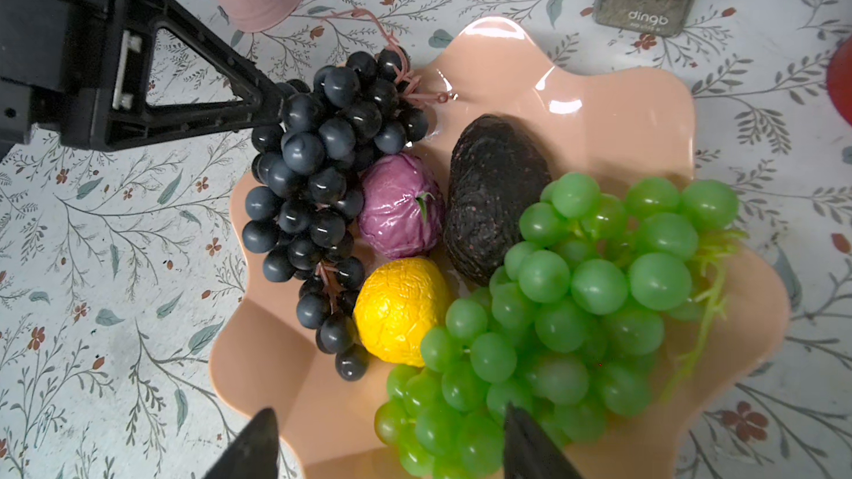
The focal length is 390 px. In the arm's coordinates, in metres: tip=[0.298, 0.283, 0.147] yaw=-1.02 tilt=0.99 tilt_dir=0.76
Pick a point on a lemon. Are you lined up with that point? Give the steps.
Lemon: at (403, 300)
Spot straight below the gripper: (442, 430)
Gap right in the image: about -0.017 m
Gap up in the image: about 0.053 m
Image right, in the arm's axes = (cos(yaw), sin(yaw)) = (cos(-1.02), sin(-1.02)) = (0.523, -0.852)
Image up, in the arm's axes = (-sin(yaw), cos(yaw)) = (0.852, 0.523)
Move = gap right * image right + gap up * image up = -0.017 * (0.523, -0.852) + 0.053 * (0.852, 0.523) = (0.036, 0.042) m
New position = tip + move = (0.298, 0.283) + (0.036, 0.042) = (0.334, 0.325) m
Distance to move = sqrt(0.036^2 + 0.042^2) = 0.055 m
Lined up (within 0.02 m)? 0.055 >= 0.02, so no
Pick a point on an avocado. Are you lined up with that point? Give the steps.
Avocado: at (499, 166)
Spot straight below the gripper: (442, 430)
Gap right in the image: about 0.038 m
Gap up in the image: about 0.111 m
Image right, in the arm's axes = (cos(yaw), sin(yaw)) = (cos(-1.02), sin(-1.02)) = (0.523, -0.852)
Image up, in the arm's axes = (-sin(yaw), cos(yaw)) = (0.852, 0.523)
Move = gap right * image right + gap up * image up = 0.038 * (0.523, -0.852) + 0.111 * (0.852, 0.523) = (0.114, 0.026) m
New position = tip + move = (0.298, 0.283) + (0.114, 0.026) = (0.412, 0.309) m
Distance to move = sqrt(0.114^2 + 0.026^2) = 0.117 m
Lined up (within 0.02 m)? 0.117 >= 0.02, so no
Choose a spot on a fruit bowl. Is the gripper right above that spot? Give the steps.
Fruit bowl: at (611, 127)
Spot straight below the gripper: (442, 430)
Gap right in the image: about 0.096 m
Gap up in the image: about 0.129 m
Image right, in the arm's axes = (cos(yaw), sin(yaw)) = (cos(-1.02), sin(-1.02)) = (0.523, -0.852)
Image up, in the arm's axes = (-sin(yaw), cos(yaw)) = (0.852, 0.523)
Move = gap right * image right + gap up * image up = 0.096 * (0.523, -0.852) + 0.129 * (0.852, 0.523) = (0.160, -0.014) m
New position = tip + move = (0.298, 0.283) + (0.160, -0.014) = (0.458, 0.269) m
Distance to move = sqrt(0.160^2 + (-0.014)^2) = 0.161 m
Lined up (within 0.02 m)? 0.161 >= 0.02, so no
